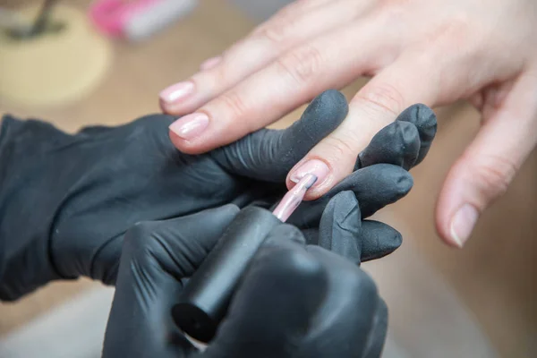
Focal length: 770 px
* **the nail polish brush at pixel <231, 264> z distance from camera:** 26.3 centimeters
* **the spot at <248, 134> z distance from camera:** 34.9 centimeters
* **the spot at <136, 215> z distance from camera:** 35.3 centimeters
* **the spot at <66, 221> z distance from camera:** 35.3 centimeters
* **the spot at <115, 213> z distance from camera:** 35.4 centimeters
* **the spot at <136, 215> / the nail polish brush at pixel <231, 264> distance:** 10.3 centimeters
